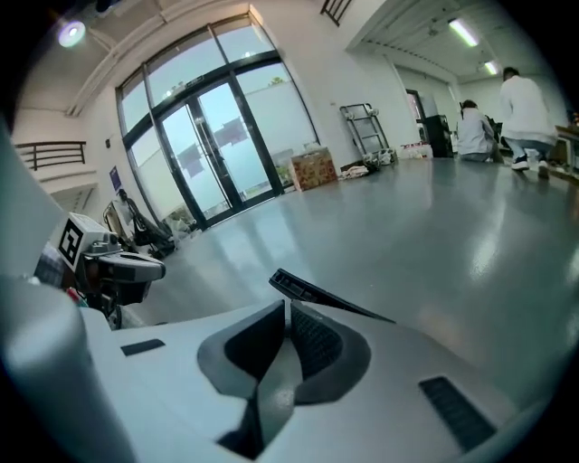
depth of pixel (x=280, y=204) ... 162 cm
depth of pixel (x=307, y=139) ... 210 cm
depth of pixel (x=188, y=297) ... 54 cm
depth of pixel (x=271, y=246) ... 69 cm
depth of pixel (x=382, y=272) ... 30 cm
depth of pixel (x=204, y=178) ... 205 cm
